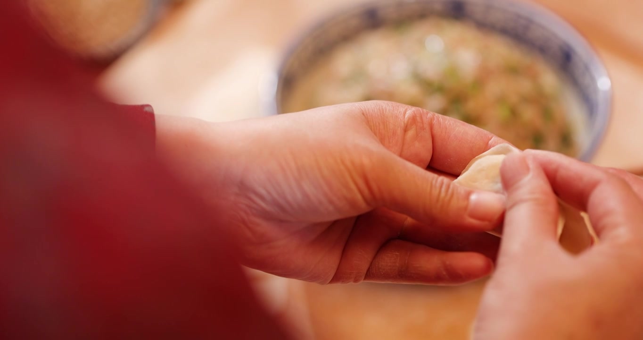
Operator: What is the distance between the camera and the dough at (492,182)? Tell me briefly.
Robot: The camera is separated from the dough at (492,182) by 11.4 inches.
